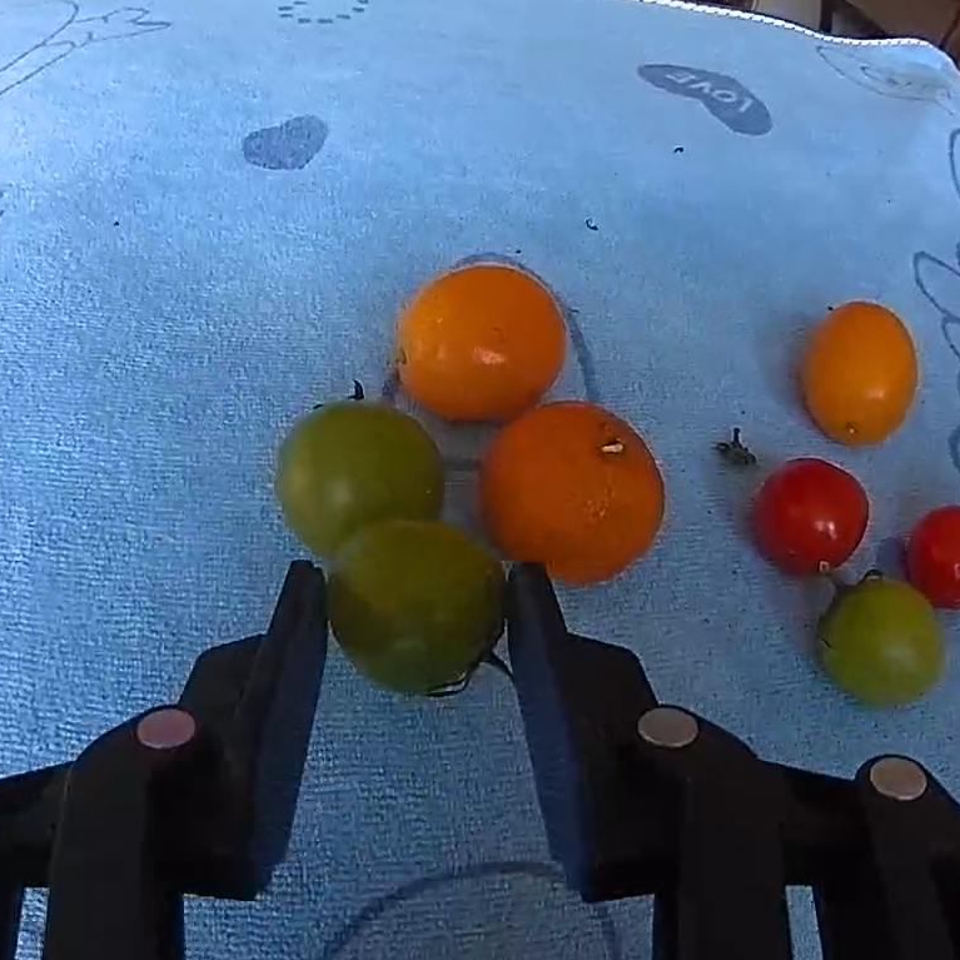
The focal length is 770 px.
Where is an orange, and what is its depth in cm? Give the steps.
Pixel: (573, 495)
Edges: (486, 453), (657, 527)
Span in pixels = sqrt((657 - 486)**2 + (527 - 453)**2) = 186 px
Physical span ~ 3.8 cm
Depth = focal length * physical span / span in pixels = 770 * 3.8 / 186 = 15.7 cm
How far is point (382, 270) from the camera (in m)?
0.227
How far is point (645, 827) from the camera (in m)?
0.067
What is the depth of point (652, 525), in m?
0.152
